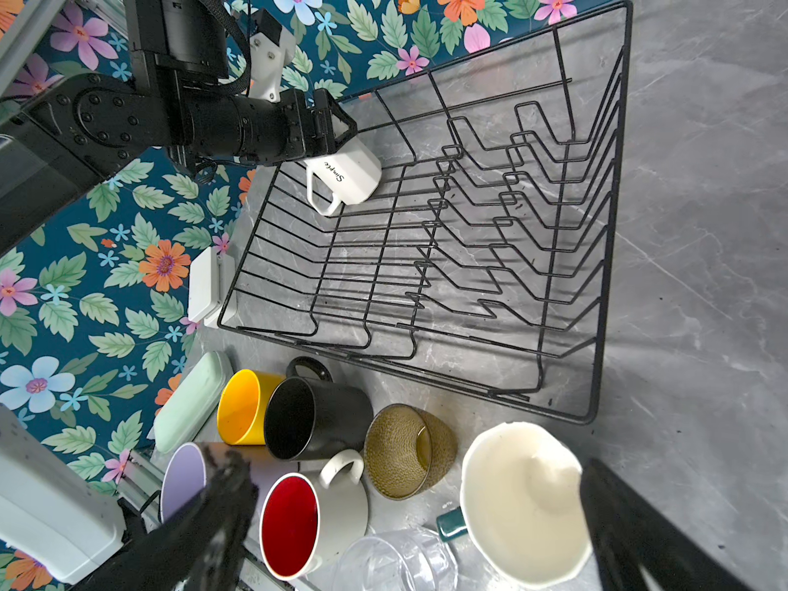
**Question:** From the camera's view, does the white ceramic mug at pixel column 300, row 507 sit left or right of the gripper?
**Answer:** left

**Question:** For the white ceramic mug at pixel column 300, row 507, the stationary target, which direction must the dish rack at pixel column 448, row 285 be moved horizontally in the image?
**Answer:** left

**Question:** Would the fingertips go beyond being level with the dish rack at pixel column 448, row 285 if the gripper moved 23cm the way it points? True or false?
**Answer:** false

